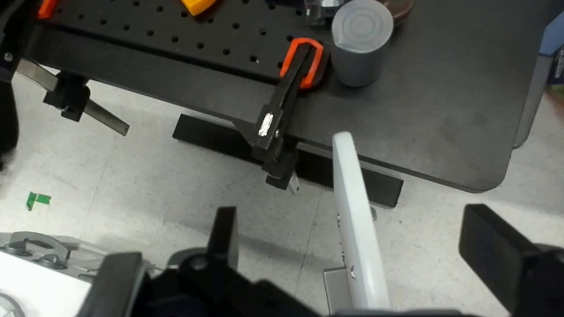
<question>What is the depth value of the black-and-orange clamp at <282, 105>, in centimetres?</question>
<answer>33.2</answer>
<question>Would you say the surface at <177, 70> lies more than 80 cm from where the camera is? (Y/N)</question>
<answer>N.</answer>
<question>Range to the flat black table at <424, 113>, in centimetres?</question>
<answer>35.1</answer>
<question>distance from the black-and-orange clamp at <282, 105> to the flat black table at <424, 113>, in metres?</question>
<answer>0.120</answer>
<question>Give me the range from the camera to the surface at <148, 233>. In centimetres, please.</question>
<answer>112.0</answer>
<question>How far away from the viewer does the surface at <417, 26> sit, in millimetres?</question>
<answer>366</answer>
